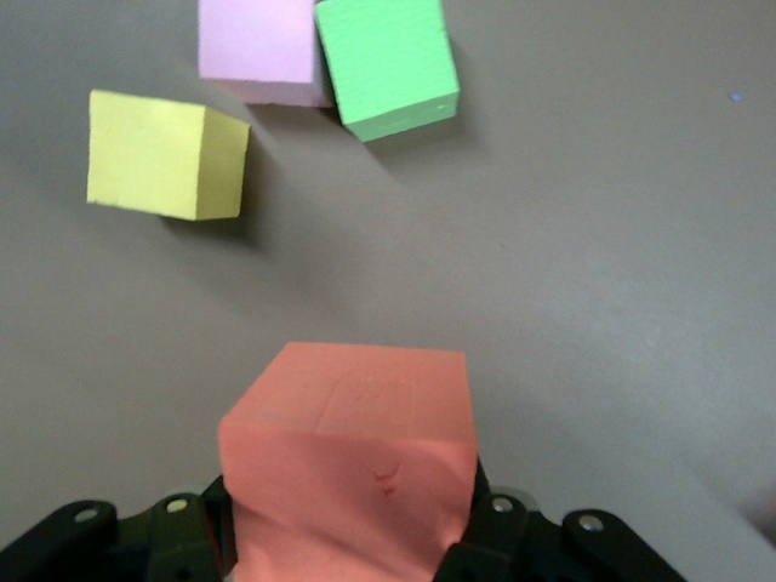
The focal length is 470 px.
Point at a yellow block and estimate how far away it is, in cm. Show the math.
Position in the image: (167, 158)
Endpoints: (156, 212), (172, 102)
Size in the image = √((172 − 156)² + (212 − 102)²) = 111 px
Physical size ≈ 5.9 cm
Distance from the camera = focal length × physical size ÷ size in the image = 470 × 5.9 ÷ 111 = 25.0 cm
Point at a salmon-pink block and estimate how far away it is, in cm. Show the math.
Position in the image: (348, 445)
Endpoints: (222, 462), (475, 462)
Size in the image = 475 − 222 = 253 px
Physical size ≈ 6.1 cm
Distance from the camera = focal length × physical size ÷ size in the image = 470 × 6.1 ÷ 253 = 11.3 cm
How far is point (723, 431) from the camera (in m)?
0.320
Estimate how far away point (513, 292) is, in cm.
31.1
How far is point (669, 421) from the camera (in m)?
0.322
